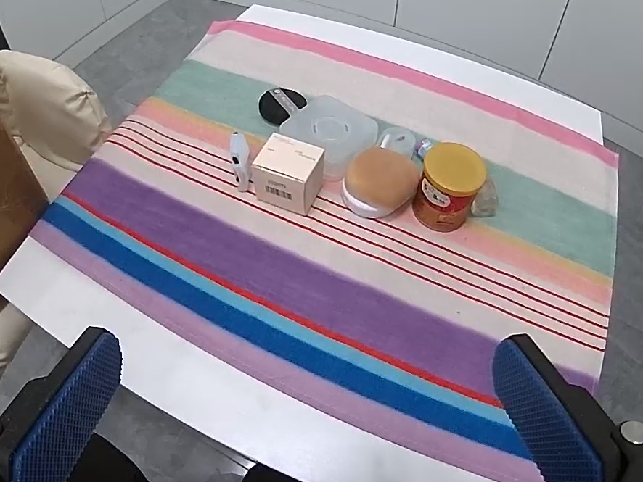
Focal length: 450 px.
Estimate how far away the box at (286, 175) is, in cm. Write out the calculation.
True size ≈ 6.1 cm
Edge pixels: (276, 205), (298, 140)
Size in pixels = √((298 - 276)² + (205 - 140)²) = 69 px
Distance from the camera = focal length · true size / size in pixels = 450 · 6.1 / 69 = 39.8 cm
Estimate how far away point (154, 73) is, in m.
1.30
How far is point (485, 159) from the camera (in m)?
0.46
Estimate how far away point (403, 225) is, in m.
0.41
